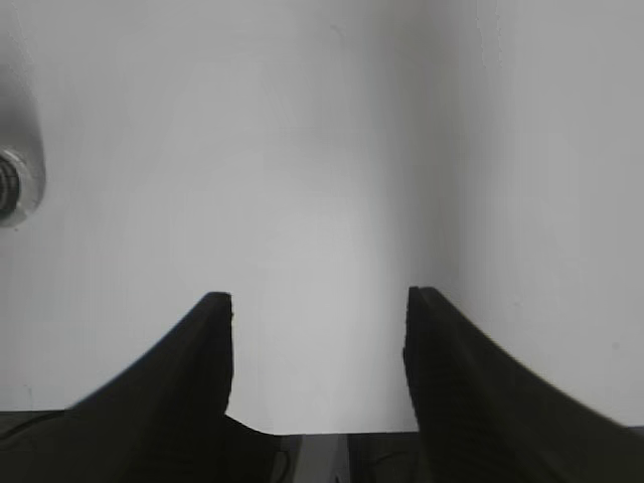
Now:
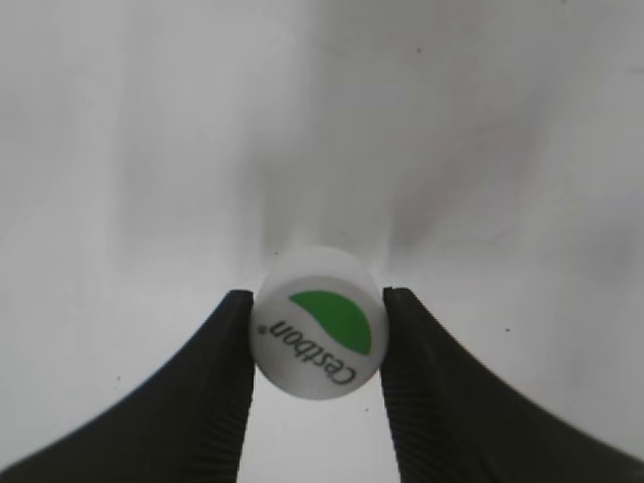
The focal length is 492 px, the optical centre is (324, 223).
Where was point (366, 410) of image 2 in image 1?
[225, 236]
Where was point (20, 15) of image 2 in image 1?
[60, 93]
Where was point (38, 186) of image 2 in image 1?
[73, 160]
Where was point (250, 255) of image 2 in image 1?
[161, 173]
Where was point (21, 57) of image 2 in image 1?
[61, 109]
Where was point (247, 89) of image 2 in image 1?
[148, 105]
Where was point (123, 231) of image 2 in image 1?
[109, 173]
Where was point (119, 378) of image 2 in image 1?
[116, 242]
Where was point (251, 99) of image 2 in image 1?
[150, 108]
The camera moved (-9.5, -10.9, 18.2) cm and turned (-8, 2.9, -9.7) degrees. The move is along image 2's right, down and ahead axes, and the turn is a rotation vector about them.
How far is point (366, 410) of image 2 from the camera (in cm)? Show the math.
Match in image 1: (225, 236)
Lens distortion: small
With the camera's turn undone = (225, 236) rotated by (8, -2.9, 9.7) degrees = (203, 148)
Parallax in y = 148 − 410 = -262 px
Pixels from centre = 148 − 223 = -75 px
Depth = (focal length × move down − pixels from centre × move ahead) / parallax = (492 × (-10.9) − (-75) × 18.2) / (-262) = (-5362.8 − (-1365)) / (-262) = -3997.8 / (-262) = 15.3 cm
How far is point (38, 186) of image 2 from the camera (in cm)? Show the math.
Match in image 1: (73, 160)
Lens distortion: small
With the camera's turn undone = (73, 160) rotated by (8, -2.9, 9.7) degrees = (53, 39)
Parallax in y = 39 − 186 = -147 px
Pixels from centre = 39 − 223 = -184 px
Depth = (focal length × move down − pixels from centre × move ahead) / parallax = (492 × (-10.9) − (-184) × 18.2) / (-147) = (-5362.8 − (-3348.8)) / (-147) = -2014 / (-147) = 13.7 cm
